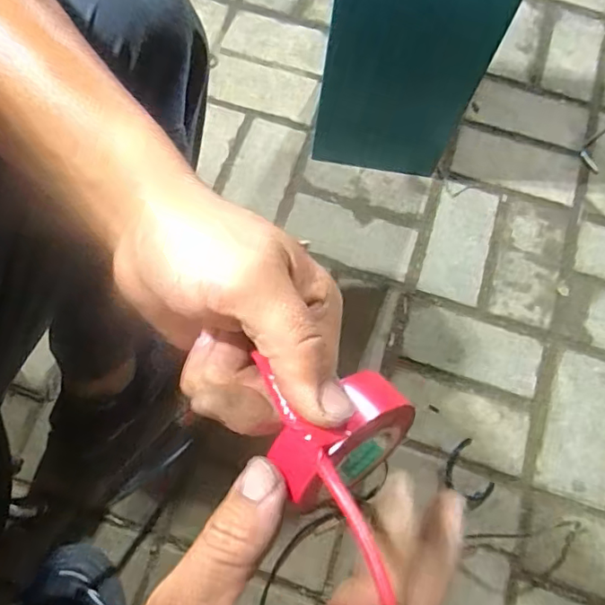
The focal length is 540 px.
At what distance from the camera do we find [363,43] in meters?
0.62

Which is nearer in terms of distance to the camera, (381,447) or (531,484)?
(381,447)

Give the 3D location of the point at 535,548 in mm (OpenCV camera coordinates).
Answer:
(269, 286, 637)

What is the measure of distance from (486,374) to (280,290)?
0.59 metres

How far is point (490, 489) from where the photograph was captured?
65.7cm

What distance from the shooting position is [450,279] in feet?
2.44

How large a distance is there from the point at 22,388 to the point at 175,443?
215mm

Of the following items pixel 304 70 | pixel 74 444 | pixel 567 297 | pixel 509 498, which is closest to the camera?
pixel 74 444

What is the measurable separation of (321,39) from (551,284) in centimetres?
52.1

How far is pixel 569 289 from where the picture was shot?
75.2 centimetres

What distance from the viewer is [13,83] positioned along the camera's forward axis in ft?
0.73

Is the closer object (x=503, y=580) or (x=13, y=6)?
(x=13, y=6)

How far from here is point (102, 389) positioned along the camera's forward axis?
0.54 meters

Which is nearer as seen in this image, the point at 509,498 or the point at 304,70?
the point at 509,498

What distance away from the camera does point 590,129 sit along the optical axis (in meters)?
0.84

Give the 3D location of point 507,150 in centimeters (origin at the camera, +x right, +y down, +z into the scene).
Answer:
(30.5, -22.8, 82.4)

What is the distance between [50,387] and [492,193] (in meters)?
0.66

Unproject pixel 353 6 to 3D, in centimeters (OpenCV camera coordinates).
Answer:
(5.2, -30.9, 56.9)

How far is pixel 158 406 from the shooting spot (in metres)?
0.57

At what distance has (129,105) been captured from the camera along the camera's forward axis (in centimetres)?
22.5

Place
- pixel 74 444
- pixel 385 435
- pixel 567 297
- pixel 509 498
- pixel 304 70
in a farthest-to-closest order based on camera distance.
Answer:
pixel 304 70, pixel 567 297, pixel 509 498, pixel 74 444, pixel 385 435

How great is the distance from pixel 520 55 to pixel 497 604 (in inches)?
31.36

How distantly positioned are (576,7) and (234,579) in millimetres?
1076
